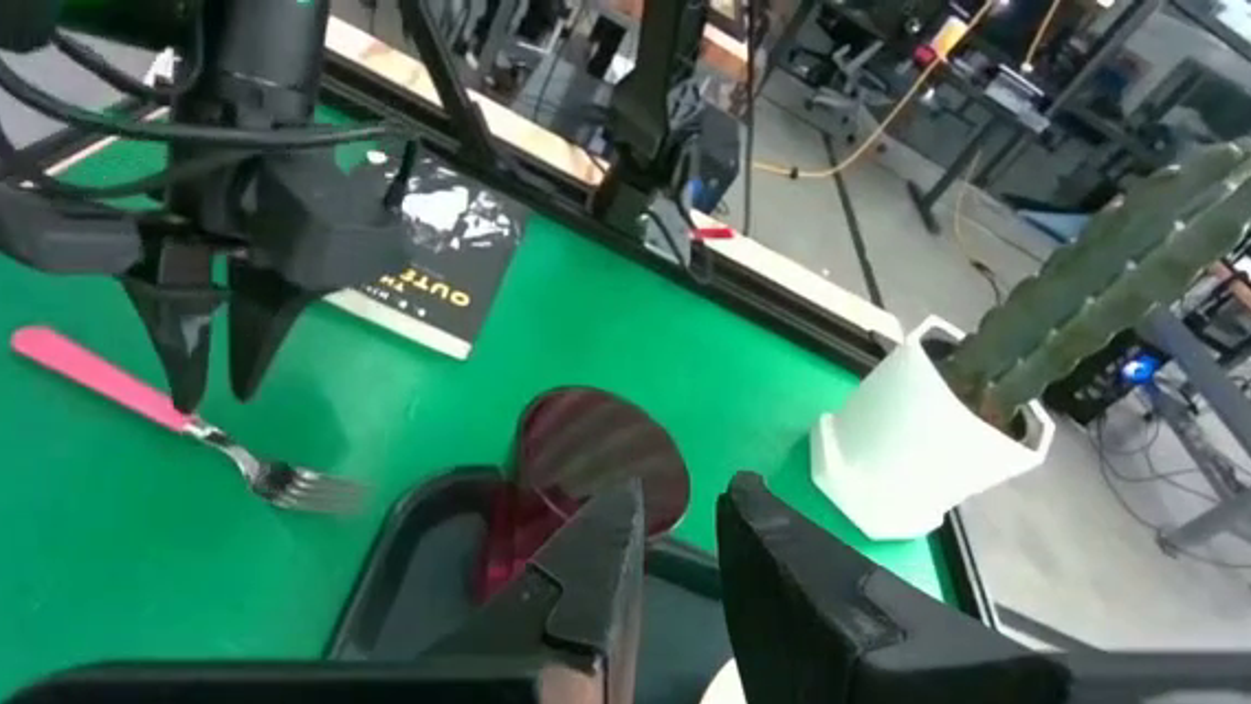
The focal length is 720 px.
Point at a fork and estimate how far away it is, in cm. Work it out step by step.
Location: (295, 487)
Opposite edges: (12, 341), (352, 512)
Span in the image = √((352 - 12)² + (512 - 341)²) = 381 px
True span ≈ 19.2 cm
Depth = focal length · true span / span in the image = 720 · 19.2 / 381 = 36.3 cm
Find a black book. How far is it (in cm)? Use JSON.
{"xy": [427, 300], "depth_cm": 51.6}
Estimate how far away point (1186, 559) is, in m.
3.137
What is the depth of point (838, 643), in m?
0.061
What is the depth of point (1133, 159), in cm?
465.6
